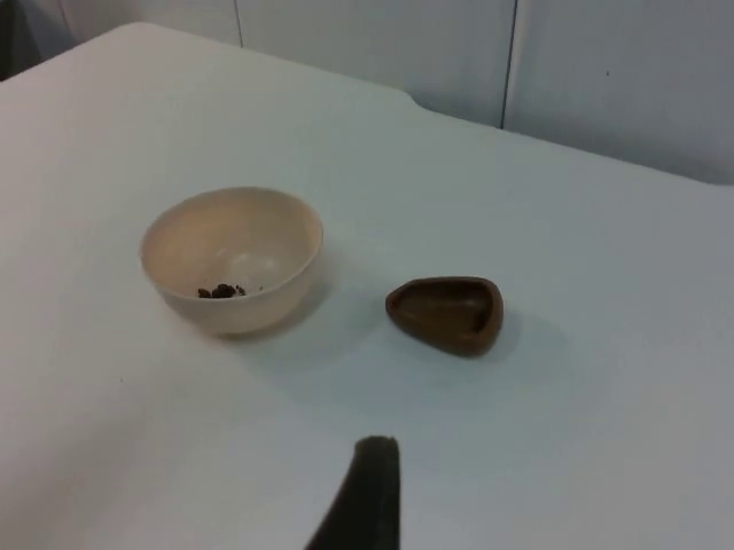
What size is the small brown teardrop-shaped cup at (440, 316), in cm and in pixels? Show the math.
Actual size ≈ 8.9 cm
Endpoints: (390, 316), (502, 316)
Size in the image = 502 − 390 = 112 px
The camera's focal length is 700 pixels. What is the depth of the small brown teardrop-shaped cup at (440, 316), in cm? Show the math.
Distance = focal length × actual size / size in the image = 700 × 8.9 / 112 = 55.6 cm
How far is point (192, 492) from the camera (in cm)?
46.8
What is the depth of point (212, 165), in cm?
77.1
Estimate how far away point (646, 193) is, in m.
0.708
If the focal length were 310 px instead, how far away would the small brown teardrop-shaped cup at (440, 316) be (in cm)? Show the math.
Distance = focal length × actual size / size in the image = 310 × 8.9 / 112 = 24.6 cm
